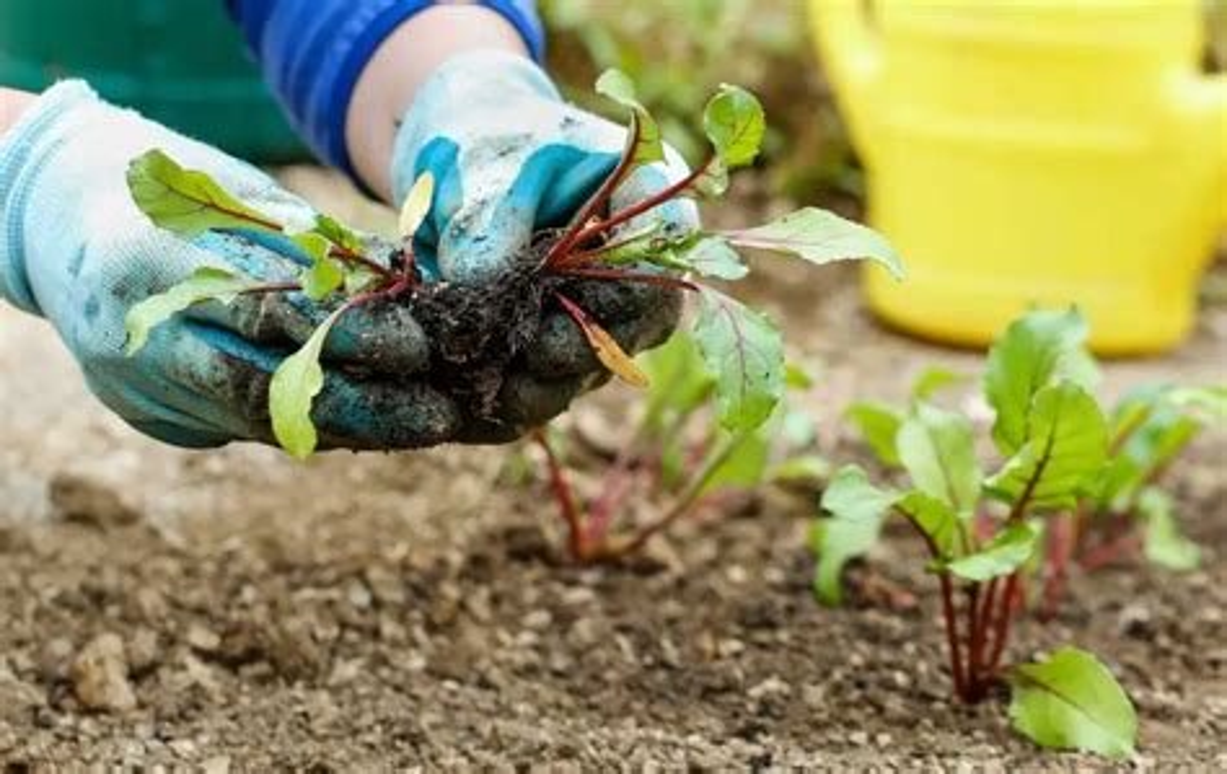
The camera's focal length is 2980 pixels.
Question: Taking depth into account, what's the distance between the clump of soil near [495, 324] and the blue gardening glove near [526, 192] (m)? Format: JSON
Answer: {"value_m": 0.07}

Question: Find the depth of the red stem near [948, 617]. (Unit: m) Format: JSON
Answer: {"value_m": 1.31}

Question: Grasp planning: width of the blue gardening glove near [526, 192] (m)? Format: JSON
Answer: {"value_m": 0.10}

Question: Sanity check: how long is the clump of soil near [495, 324] really (m)? Format: JSON
Answer: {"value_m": 0.09}

Question: How far is the glove cuff near [462, 104] away from the red stem near [948, 617] (m)? Format: JSON
Answer: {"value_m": 0.31}

